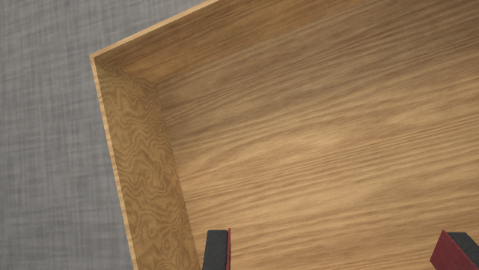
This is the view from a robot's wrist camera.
The forward distance from the fingertips along the gripper's pointing direction to the bin @ x=296, y=132 is 124 millimeters.
Distance from the claw tips to point x=388, y=103 is estimated at 139 millimeters.
The left/right displacement of point x=63, y=244 relative to the tool tip is 220 millimeters left.
From the wrist cam's viewpoint, getting the tool on point x=282, y=80 means going up.
Point x=63, y=244 lies at roughly 294 millimeters from the camera.
